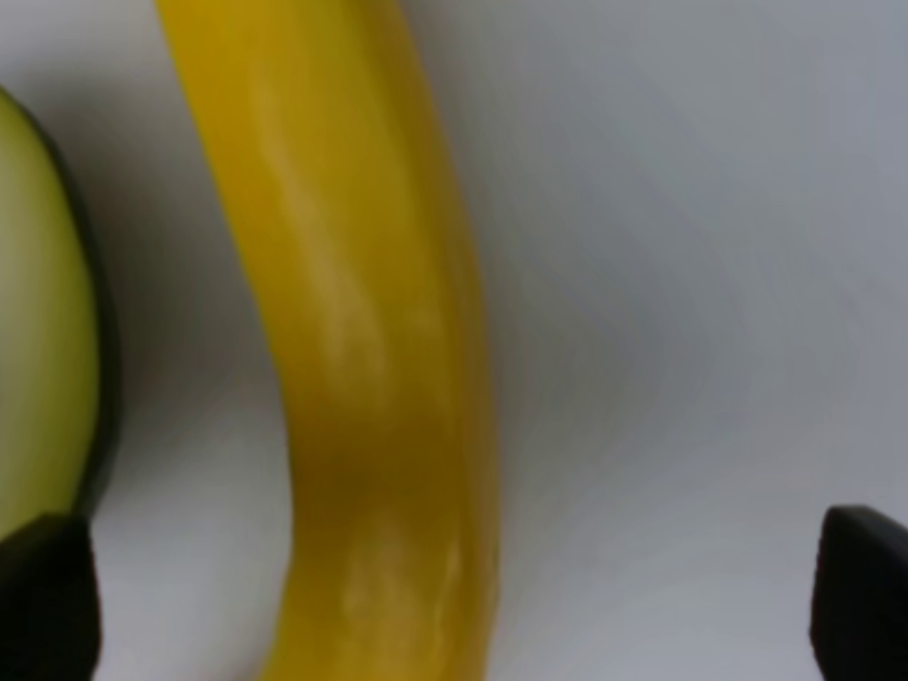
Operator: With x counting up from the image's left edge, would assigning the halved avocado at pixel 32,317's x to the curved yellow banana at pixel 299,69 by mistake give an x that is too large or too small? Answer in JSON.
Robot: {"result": "too small"}
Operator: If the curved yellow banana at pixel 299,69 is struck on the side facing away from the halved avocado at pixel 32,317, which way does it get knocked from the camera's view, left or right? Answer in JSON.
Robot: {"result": "left"}
